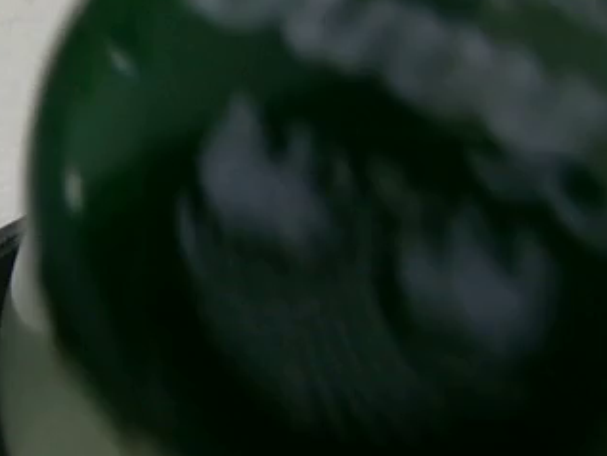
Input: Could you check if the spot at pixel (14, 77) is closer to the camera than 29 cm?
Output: Yep
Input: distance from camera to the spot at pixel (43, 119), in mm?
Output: It's about 200 mm away.
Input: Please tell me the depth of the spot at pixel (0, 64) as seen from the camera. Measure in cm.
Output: Looks like 20.3 cm.
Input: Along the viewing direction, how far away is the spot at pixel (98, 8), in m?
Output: Close to 0.209 m.
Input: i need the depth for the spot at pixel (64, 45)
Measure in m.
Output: About 0.206 m from the camera.
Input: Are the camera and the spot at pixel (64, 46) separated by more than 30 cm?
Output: Nope
